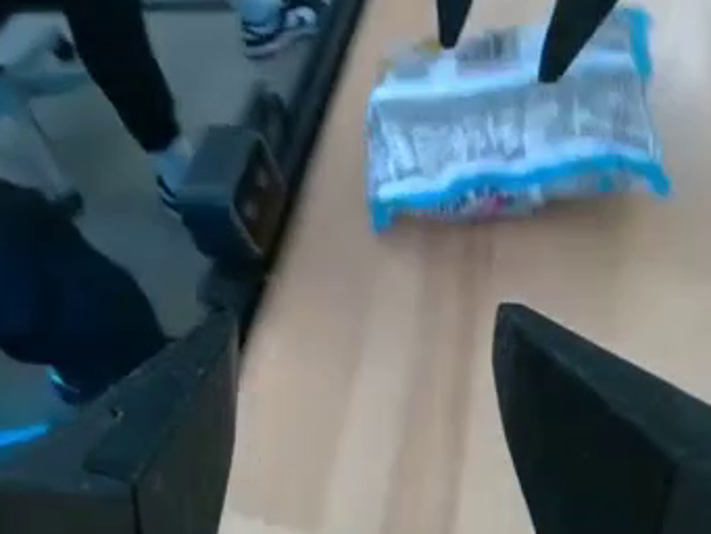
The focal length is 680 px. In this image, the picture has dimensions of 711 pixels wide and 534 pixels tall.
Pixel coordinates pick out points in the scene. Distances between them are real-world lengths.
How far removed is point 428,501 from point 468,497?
0.014 m

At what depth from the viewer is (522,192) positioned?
28.6 centimetres

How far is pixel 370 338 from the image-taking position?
28.2 centimetres

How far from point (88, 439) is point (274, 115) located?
29.7cm

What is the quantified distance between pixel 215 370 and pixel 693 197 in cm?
27.6

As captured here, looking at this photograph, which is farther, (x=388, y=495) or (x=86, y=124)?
(x=86, y=124)

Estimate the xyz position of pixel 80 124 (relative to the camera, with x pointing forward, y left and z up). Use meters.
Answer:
(1.630, 0.693, 0.359)

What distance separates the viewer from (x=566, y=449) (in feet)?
0.283

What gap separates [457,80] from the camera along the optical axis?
0.299m

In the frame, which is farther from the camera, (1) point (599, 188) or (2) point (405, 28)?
(2) point (405, 28)

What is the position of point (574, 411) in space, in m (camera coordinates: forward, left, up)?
(0.084, -0.026, -0.017)

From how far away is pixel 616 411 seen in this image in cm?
7.5

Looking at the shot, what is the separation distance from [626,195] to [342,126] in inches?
5.73

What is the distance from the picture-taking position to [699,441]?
0.070m

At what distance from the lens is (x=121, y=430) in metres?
0.067

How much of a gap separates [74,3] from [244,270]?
37.35 inches

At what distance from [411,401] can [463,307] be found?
0.047m

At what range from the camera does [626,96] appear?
0.282 m

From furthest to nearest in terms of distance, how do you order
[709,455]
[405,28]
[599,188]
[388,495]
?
[405,28] → [599,188] → [388,495] → [709,455]

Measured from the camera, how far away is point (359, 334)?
284 millimetres

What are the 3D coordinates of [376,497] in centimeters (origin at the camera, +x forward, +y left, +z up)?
(24.4, -0.7, -8.1)

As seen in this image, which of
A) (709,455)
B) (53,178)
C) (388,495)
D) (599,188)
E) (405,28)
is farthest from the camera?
(53,178)

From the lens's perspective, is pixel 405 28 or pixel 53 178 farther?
pixel 53 178
